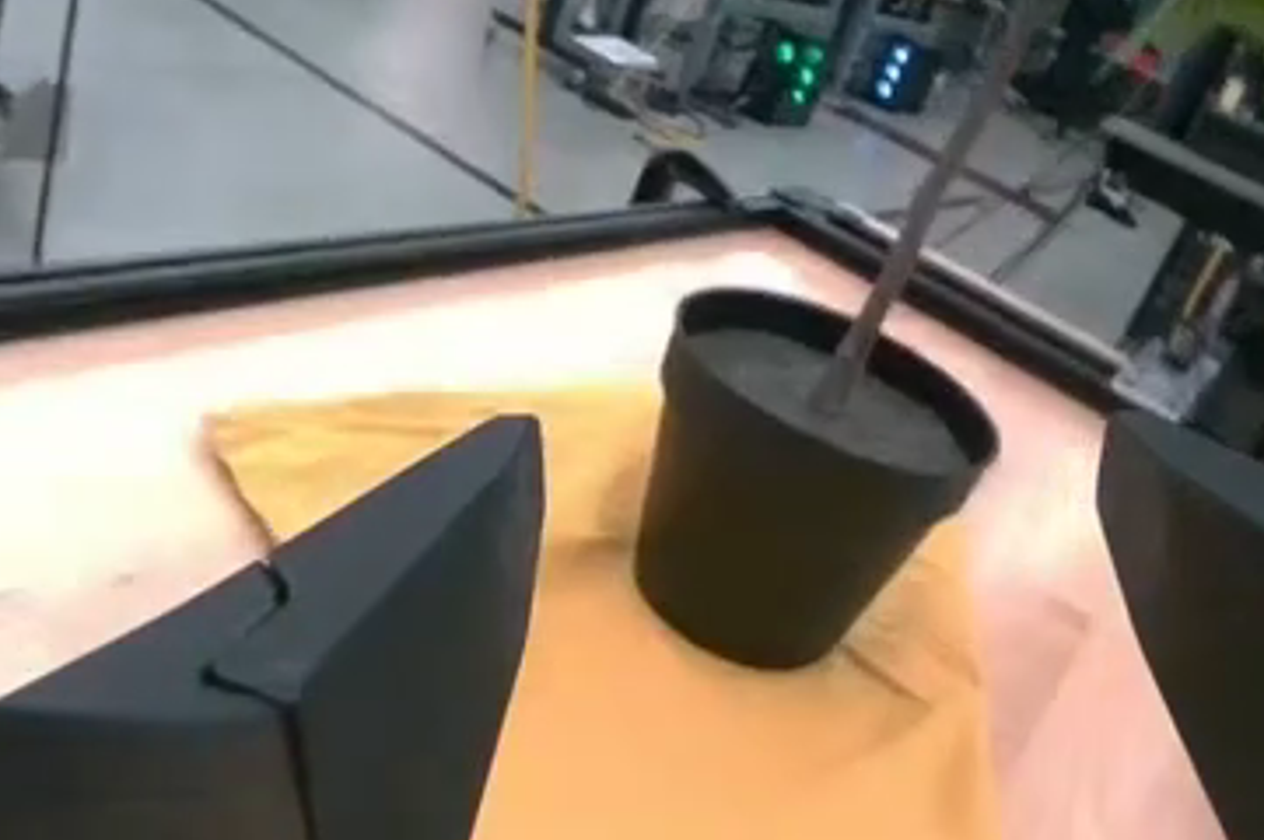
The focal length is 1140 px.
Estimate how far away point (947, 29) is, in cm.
494.2
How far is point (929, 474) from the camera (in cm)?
34.5
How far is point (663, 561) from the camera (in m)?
0.383
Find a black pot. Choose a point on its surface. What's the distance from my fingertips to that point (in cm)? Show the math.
Where the fingertips would meet: pixel (836, 475), depth ~ 11.0 cm
Black pot: pixel (796, 505), depth ~ 34.7 cm
Ahead = object depth - fingertip depth = 34.7 - 11.0 = 23.7 cm
Right of the fingertips ~ 1.0 cm
Down from the fingertips ~ 5.1 cm
Straight-line distance = sqrt(ahead**2 + right**2 + down**2) = sqrt(23.7**2 + 1.0**2 + 5.1**2) = 24.3 cm
